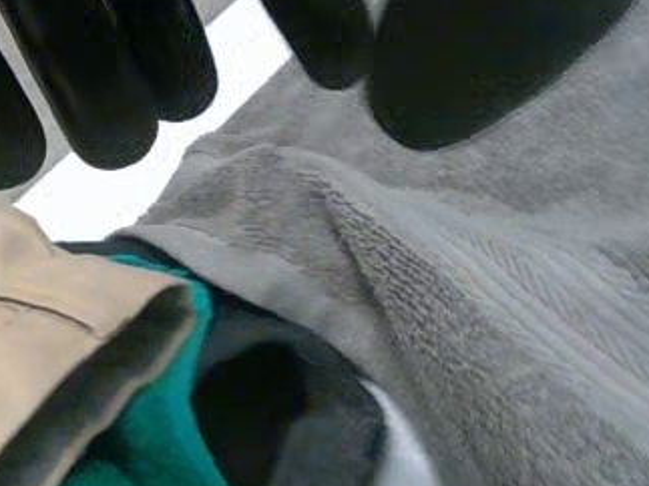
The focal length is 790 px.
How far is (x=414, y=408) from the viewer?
0.277 metres

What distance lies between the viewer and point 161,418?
0.260 metres

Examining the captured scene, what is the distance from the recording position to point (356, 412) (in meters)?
0.279

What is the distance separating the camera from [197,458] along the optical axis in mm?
250

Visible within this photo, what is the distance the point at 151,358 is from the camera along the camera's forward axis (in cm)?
28.5

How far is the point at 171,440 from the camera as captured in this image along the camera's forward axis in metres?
0.257

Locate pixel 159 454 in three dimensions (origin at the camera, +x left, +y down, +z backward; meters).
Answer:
(0.055, 0.070, -0.262)

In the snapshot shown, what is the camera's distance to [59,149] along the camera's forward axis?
0.673 m

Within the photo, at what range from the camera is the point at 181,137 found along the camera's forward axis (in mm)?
569

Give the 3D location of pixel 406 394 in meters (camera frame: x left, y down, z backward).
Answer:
(-0.027, 0.051, -0.280)

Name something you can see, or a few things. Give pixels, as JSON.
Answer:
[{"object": "towel", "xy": [615, 332]}]
